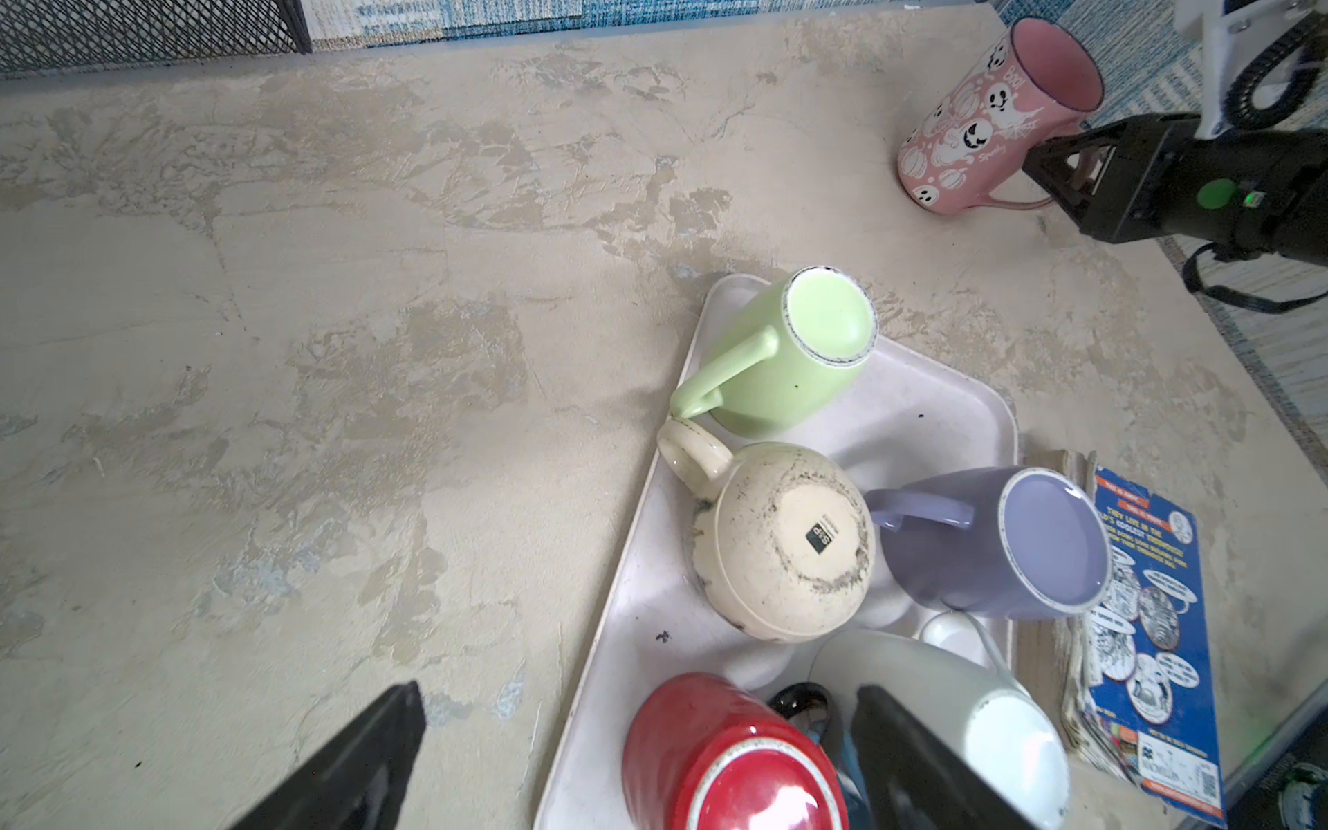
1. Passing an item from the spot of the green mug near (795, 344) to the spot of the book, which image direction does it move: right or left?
Right
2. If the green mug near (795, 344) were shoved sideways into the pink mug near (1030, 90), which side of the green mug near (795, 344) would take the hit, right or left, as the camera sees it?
Right
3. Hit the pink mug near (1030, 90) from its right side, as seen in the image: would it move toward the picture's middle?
Yes
